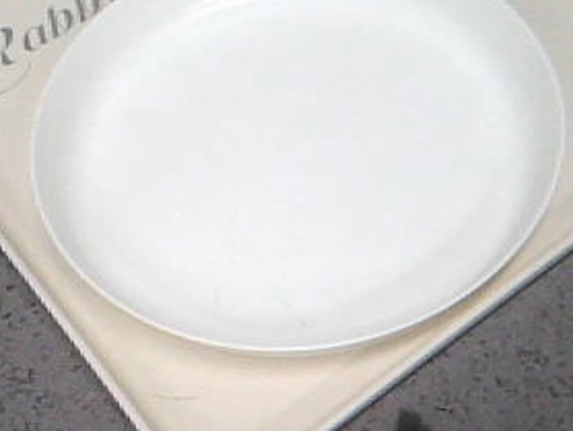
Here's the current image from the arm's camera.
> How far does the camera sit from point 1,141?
about 15.0 inches
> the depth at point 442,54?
about 15.1 inches
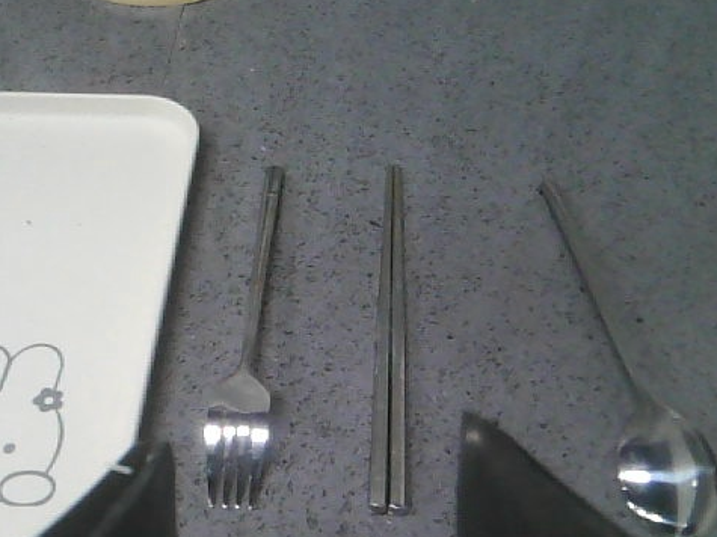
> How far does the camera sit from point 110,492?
about 3.6 inches
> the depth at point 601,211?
about 14.8 inches
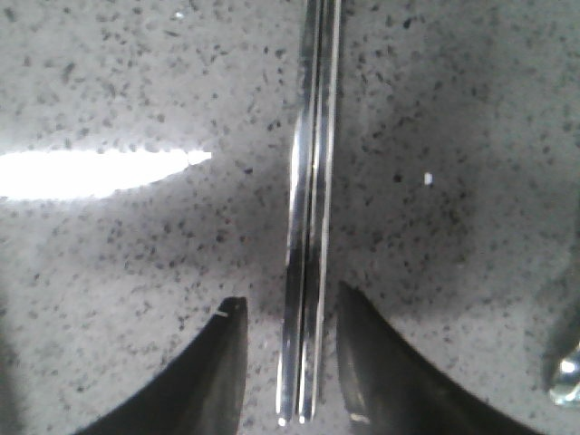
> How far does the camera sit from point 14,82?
about 4.6 inches
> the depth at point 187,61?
about 4.6 inches
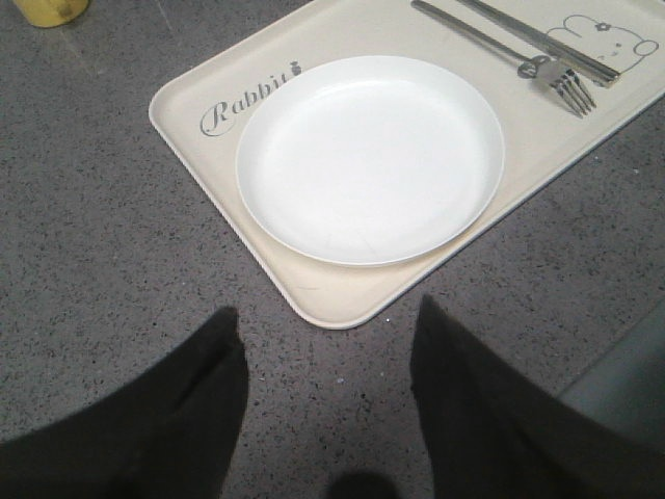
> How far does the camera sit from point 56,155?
about 16.3 inches
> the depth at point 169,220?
about 14.3 inches
